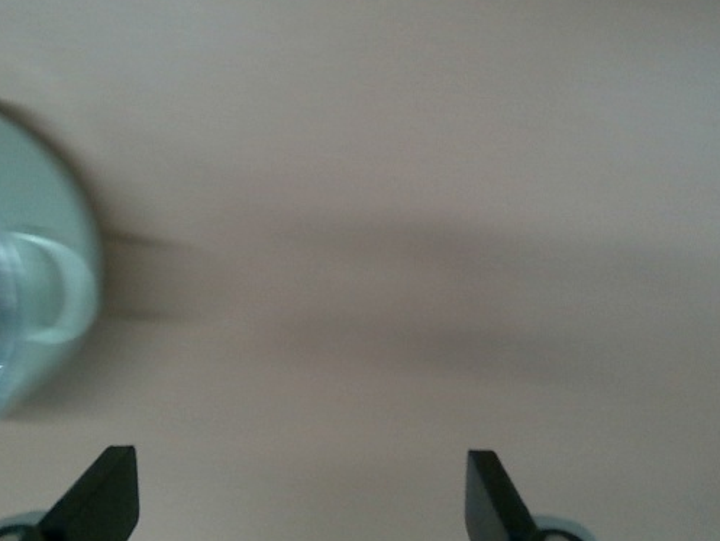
What's the depth of the spot at column 564, row 253 in this frame? No need to be exact. Spell it out.
nineteen inches
Camera distance of the spot at column 548, row 470? No need to be exact. Spell it out.
twenty-one inches
distance from the spot at column 278, row 269 to the spot at column 588, row 197? No need to be exact. Spell it out.
eleven inches
